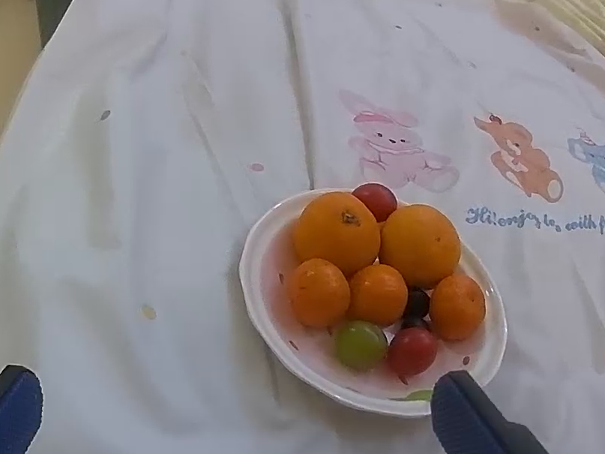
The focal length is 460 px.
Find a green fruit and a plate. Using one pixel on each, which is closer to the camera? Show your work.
Green fruit: pixel (359, 339), depth ~ 27.1 cm
Plate: pixel (268, 257), depth ~ 32.0 cm
Compare the depths: 27.1 < 32.0
Closer to the camera: green fruit
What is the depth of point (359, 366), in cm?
27.1
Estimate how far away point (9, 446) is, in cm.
8.5
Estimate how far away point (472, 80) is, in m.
0.55
